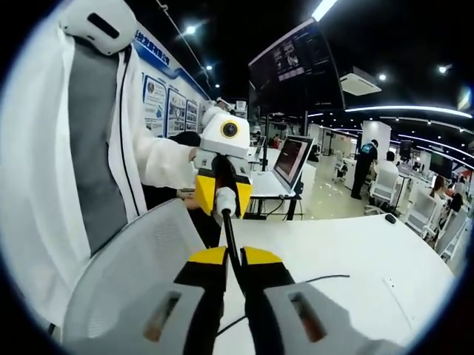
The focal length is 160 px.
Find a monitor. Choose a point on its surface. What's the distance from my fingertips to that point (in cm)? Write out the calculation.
Where the fingertips would meet: pixel (241, 250), depth: about 12.5 cm
Monitor: pixel (293, 155), depth: about 69.9 cm
Forward = object depth - fingertip depth = 69.9 - 12.5 = 57.4 cm
Right of the fingertips: about 26.3 cm
Down from the fingertips: about -17.2 cm
Total distance = sqrt(forward^2 + right^2 + down^2) = sqrt(57.4^2 + 26.3^2 + (-17.2)^2) = 65.4 cm
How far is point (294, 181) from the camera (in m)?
0.611
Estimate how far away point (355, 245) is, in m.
0.478
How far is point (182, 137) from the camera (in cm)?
87.0
